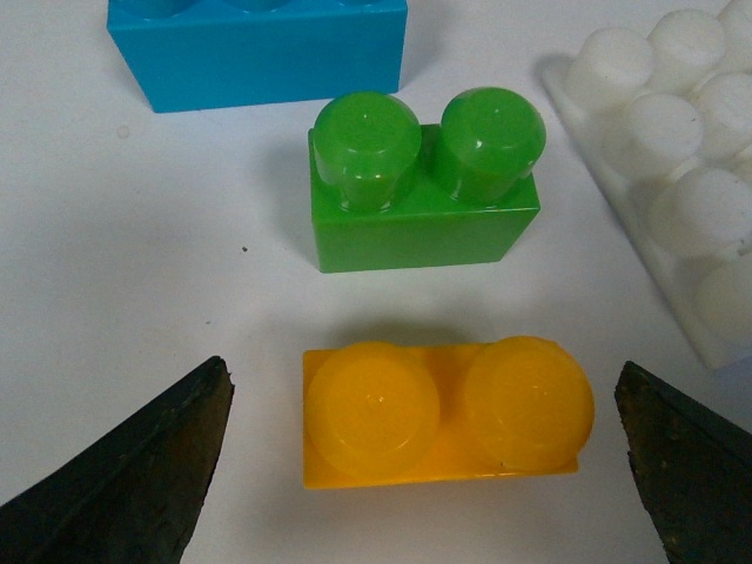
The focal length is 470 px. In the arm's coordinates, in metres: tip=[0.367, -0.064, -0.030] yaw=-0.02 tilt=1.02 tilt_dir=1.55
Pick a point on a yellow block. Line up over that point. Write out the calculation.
Yellow block: pixel (447, 410)
Where the gripper would land: (422, 374)
Gap right in the picture ≈ 0.006 m
Gap up in the picture ≈ -0.007 m
Picture right, in the arm's axes = (cos(yaw), sin(yaw)) = (cos(-0.02), sin(-0.02)) = (1.000, -0.020)
Picture up, in the arm's axes = (-sin(yaw), cos(yaw)) = (0.020, 1.000)
Move = gap right · picture right + gap up · picture up = 0.006 · (1.000, -0.020) + (-0.007) · (0.020, 1.000) = (0.006, -0.007) m
Goal = tip + move = (0.367, -0.064) + (0.006, -0.007) = (0.373, -0.071) m
Distance to move = √(0.006² + (-0.007)²) = 0.009 m
Lined up before the move (within 0.02 m)? 0.009 < 0.02, so yes
